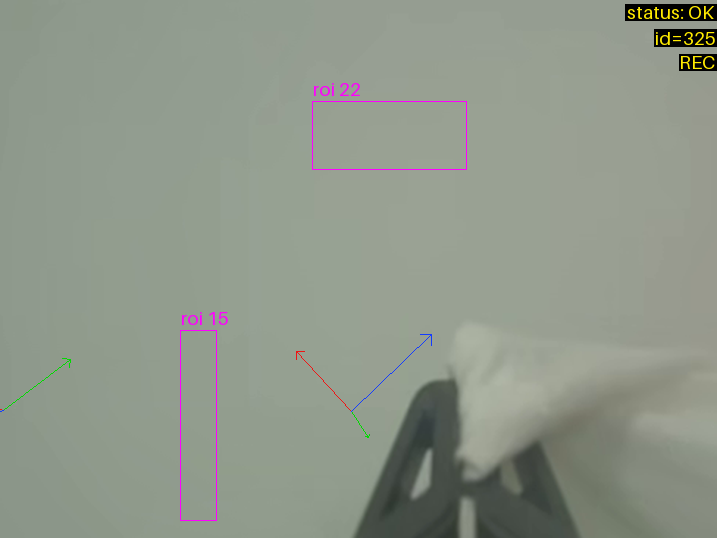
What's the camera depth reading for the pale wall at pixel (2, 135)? ~24 centimeters
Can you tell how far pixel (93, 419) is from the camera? ~23 centimeters
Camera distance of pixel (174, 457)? ~23 centimeters
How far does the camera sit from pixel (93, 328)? ~23 centimeters
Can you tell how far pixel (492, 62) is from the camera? ~23 centimeters
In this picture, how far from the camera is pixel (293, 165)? ~23 centimeters
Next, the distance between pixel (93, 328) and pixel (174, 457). ~5 centimeters
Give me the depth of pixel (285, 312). ~23 centimeters
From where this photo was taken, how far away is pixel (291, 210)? ~23 centimeters
